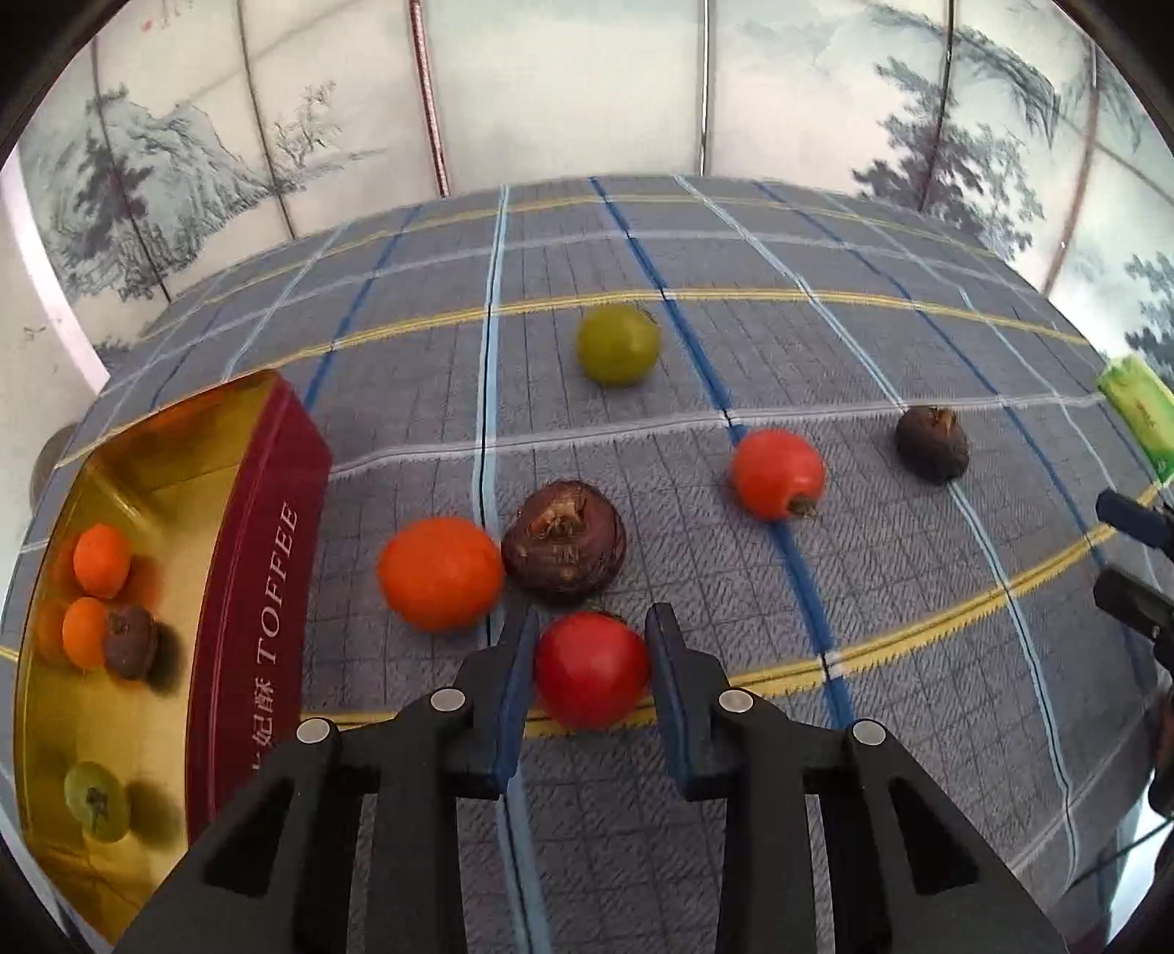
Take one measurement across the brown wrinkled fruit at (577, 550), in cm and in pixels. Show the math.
Real size ≈ 3.5 cm
Opposite edges: (517, 514), (617, 574)
Size in pixels = √((617 - 517)² + (574 - 514)²) = 117 px
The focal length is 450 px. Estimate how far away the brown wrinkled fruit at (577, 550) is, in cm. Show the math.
Distance = focal length · real size / size in pixels = 450 · 3.5 / 117 = 13.5 cm
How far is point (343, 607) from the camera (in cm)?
14.1
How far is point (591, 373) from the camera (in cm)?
19.3
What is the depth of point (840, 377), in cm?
20.4
